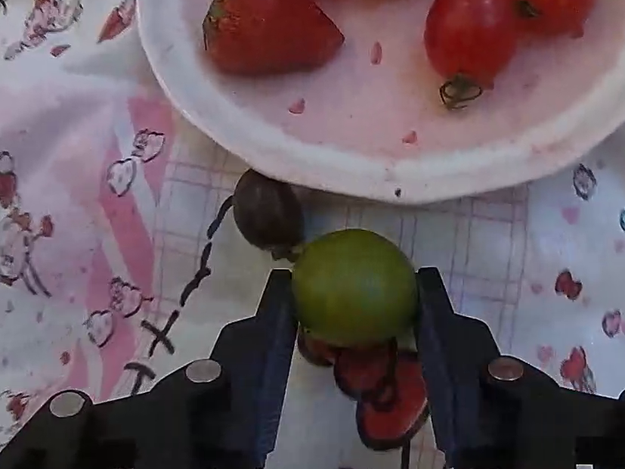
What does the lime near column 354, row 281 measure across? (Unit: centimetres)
3.0 cm
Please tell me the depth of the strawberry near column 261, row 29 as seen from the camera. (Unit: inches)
5.4 in
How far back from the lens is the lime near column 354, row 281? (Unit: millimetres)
107 mm
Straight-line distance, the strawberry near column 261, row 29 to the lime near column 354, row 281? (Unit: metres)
0.080 m
